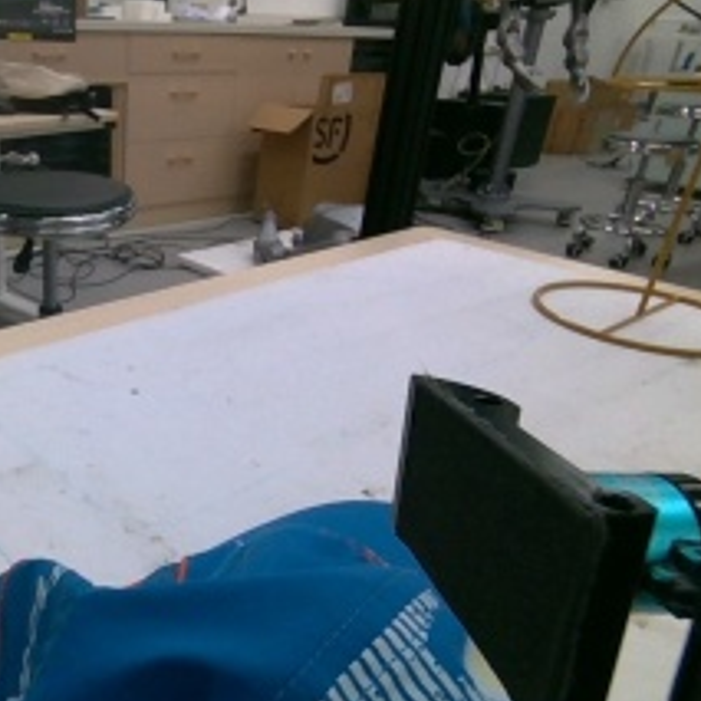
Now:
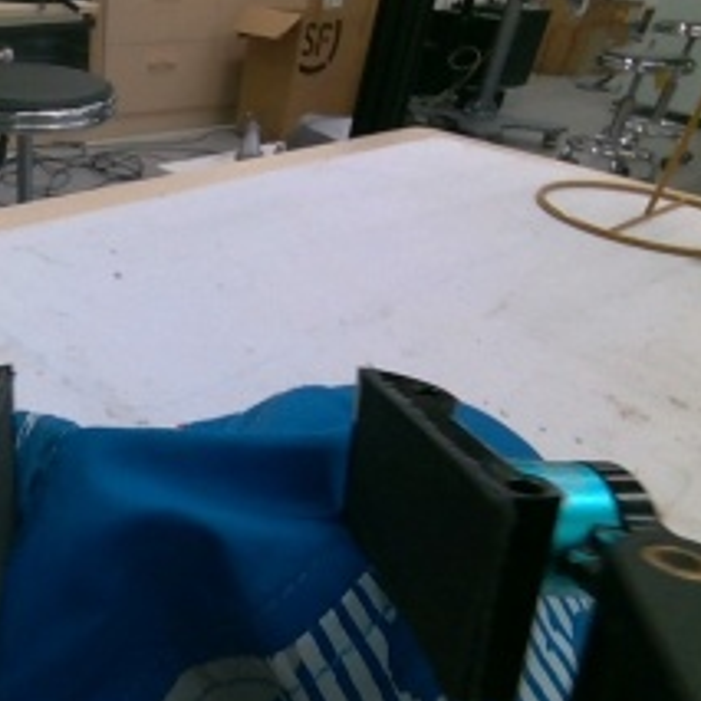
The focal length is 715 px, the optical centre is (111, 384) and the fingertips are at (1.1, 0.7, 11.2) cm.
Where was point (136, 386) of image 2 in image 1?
[151, 502]
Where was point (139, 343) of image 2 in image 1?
[154, 459]
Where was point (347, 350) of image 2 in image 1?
[348, 462]
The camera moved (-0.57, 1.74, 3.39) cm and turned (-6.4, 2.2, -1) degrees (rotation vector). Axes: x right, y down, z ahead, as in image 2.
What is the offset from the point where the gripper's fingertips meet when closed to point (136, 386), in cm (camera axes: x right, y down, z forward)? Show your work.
In image 1: (151, 502)
Lens distortion: small
With the camera's turn undone = (151, 502) rotated by (6.4, -2.2, 1) degrees = (122, 421)
Disparity in y = 421 - 386 = 35 px
Pixels from centre = 421 - 384 = 37 px
Depth = (focal length × move down - pixels from centre × move ahead) / disparity = (715 × 1.74 - 37 × 3.39) / 35 = (1244.1 - 125.43) / 35 = 1118.67 / 35 = 32.0 cm
Right of the camera = (x - centre x) × depth / focal length = (136 - 111) × 32.0 / 715 = 1.1 cm
Down from the camera = (y - centre y) × depth / focal length = (386 - 384) × 32.0 / 715 = 0.1 cm
From the fingertips = (right, down, depth) - fingertips = (1.1, 0.1, 32.0) - (1.1, 0.7, 11.2) = (0.0, -0.6, 20.8) cm
Between the fingers? no
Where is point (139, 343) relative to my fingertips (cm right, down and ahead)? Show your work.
In image 1: (154, 459)
Lens distortion: small
With the camera's turn undone = (154, 459) rotated by (6.4, -2.2, 1) degrees = (126, 379)
Disparity in y = 379 - 343 = 36 px
Pixels from centre = 379 - 384 = -5 px
Depth = (focal length × move down - pixels from centre × move ahead) / disparity = (715 × 1.74 - (-5) × 3.39) / 36 = (1244.1 - (-16.95)) / 36 = 1261.05 / 36 = 35.0 cm
Right of the camera = (x - centre x) × depth / focal length = (139 - 111) × 35.0 / 715 = 1.4 cm
Down from the camera = (y - centre y) × depth / focal length = (343 - 384) × 35.0 / 715 = -2.0 cm
From the fingertips = (right, down, depth) - fingertips = (1.4, -2.0, 35.0) - (1.1, 0.7, 11.2) = (0.3, -2.7, 23.8) cm
Between the fingers? no
